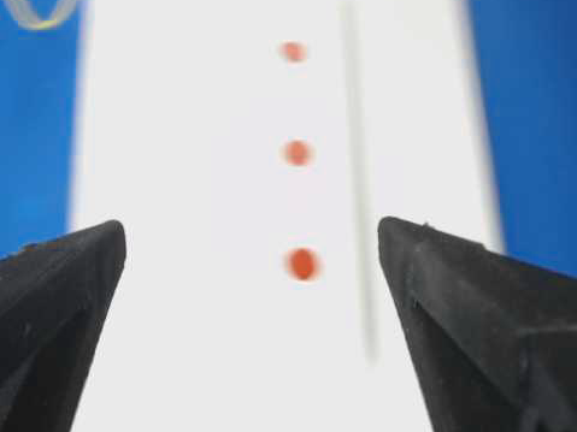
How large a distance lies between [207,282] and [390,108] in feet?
0.486

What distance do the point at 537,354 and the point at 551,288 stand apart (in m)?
0.019

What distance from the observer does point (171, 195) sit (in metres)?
0.401

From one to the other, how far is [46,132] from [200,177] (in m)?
0.083

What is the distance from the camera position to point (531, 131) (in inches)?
18.02

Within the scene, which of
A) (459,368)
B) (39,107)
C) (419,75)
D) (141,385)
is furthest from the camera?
(419,75)

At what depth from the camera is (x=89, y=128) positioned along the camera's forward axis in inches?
16.02

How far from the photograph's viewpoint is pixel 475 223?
1.403 ft

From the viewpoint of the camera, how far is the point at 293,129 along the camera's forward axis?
422 mm

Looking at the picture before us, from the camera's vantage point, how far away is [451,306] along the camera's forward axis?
0.114 meters

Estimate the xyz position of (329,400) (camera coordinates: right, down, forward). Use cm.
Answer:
(1.9, 8.8, 37.5)

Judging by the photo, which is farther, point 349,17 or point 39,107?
point 349,17

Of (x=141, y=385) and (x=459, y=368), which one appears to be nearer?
(x=459, y=368)

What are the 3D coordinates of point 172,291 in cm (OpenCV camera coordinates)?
(-5.6, 3.7, 38.1)

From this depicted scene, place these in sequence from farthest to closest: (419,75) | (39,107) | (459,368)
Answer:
(419,75) → (39,107) → (459,368)

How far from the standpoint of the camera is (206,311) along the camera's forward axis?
38.1 centimetres

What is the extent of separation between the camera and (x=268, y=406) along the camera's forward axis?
1.211 ft

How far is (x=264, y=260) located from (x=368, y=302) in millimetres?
57

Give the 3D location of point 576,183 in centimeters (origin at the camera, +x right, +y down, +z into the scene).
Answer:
(16.4, -1.9, 45.0)

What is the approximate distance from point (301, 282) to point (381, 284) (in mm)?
42

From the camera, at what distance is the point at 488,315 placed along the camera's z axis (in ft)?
0.324

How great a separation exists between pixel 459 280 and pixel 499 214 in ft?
1.102

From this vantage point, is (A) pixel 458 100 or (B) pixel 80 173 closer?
(B) pixel 80 173
